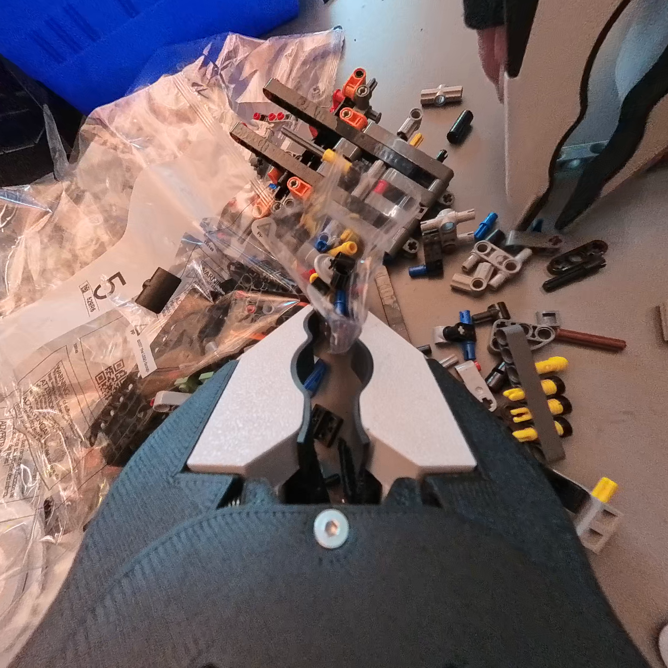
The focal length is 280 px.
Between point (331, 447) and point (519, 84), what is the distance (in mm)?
163

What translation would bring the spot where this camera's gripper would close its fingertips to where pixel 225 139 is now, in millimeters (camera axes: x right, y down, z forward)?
(-61, -93, 5)

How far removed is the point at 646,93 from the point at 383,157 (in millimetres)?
97

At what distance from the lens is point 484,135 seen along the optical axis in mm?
163

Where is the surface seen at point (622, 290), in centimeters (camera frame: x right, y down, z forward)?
(12.5, -1.9, 12.2)

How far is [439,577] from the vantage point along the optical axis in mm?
44

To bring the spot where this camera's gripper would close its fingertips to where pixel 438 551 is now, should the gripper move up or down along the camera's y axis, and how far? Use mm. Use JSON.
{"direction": "down", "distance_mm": 51}

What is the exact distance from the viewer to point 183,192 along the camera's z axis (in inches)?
6.09

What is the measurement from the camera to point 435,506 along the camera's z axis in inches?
2.32

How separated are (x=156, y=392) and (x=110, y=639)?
125mm

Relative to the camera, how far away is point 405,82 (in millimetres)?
192

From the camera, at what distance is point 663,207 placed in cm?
12.5

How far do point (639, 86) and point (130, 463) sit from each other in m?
0.187

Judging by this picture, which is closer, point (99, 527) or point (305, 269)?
point (99, 527)

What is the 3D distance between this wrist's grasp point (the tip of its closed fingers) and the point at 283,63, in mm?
188

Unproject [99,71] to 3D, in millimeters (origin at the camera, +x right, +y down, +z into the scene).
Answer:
(-232, -260, 277)

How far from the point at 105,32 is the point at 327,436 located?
1.288ft

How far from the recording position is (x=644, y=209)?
0.127 meters

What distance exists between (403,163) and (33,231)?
0.826 feet

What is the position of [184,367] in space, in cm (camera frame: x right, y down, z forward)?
(-7.9, 1.8, 14.7)

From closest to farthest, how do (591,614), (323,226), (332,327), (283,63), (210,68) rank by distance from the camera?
(591,614) < (332,327) < (323,226) < (283,63) < (210,68)

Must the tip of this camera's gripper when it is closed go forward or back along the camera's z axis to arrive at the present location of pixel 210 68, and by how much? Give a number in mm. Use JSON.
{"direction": "forward", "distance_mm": 69}

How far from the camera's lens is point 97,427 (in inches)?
5.80

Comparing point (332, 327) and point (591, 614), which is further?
point (332, 327)

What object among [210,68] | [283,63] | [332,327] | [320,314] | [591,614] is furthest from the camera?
[210,68]

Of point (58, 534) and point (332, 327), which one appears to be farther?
point (58, 534)

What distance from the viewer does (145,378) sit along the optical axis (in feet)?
0.472
